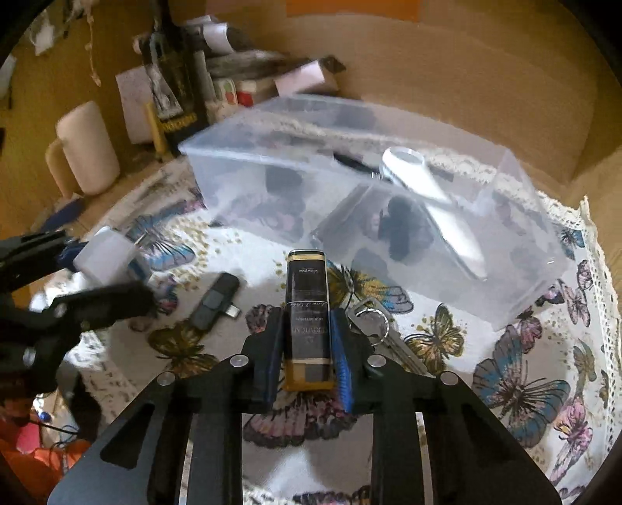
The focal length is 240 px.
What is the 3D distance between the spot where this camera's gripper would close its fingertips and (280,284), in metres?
0.037

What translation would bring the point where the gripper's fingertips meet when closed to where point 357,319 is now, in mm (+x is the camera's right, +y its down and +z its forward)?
(31, 0, 9)

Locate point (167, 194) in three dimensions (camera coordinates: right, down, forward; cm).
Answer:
(-15.2, -7.1, 22.9)

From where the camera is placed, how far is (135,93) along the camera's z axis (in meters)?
0.263

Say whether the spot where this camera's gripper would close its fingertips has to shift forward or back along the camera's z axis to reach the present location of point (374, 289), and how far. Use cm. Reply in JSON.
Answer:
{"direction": "forward", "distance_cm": 2.3}

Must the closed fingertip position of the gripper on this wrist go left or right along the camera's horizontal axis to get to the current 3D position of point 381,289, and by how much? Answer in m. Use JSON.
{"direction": "right", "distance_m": 0.050}

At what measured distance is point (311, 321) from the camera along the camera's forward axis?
0.115m

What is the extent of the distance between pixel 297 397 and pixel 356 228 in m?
0.097

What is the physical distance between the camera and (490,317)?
0.126 meters

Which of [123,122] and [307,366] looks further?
[123,122]

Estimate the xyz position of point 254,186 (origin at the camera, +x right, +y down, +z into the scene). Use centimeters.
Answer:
(-3.1, -4.4, 14.2)

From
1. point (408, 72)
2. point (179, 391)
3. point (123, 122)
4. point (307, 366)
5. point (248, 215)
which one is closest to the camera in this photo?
point (179, 391)

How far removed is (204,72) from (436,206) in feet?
1.125

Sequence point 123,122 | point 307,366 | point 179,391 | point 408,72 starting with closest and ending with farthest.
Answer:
1. point 179,391
2. point 307,366
3. point 408,72
4. point 123,122

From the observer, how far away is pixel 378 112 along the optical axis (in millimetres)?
204

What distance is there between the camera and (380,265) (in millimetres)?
146

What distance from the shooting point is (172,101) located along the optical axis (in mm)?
234

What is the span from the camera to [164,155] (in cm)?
32.4

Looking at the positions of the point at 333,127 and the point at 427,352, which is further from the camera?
the point at 333,127

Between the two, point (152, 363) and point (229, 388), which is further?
point (152, 363)

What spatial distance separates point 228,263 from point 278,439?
12.1cm

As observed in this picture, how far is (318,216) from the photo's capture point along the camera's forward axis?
138 mm

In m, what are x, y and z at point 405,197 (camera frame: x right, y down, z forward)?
(0.046, -0.027, 0.100)

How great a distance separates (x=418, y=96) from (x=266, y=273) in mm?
333

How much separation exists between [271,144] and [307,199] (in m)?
0.186

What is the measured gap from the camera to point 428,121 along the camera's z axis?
0.600ft

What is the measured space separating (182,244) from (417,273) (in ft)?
0.582
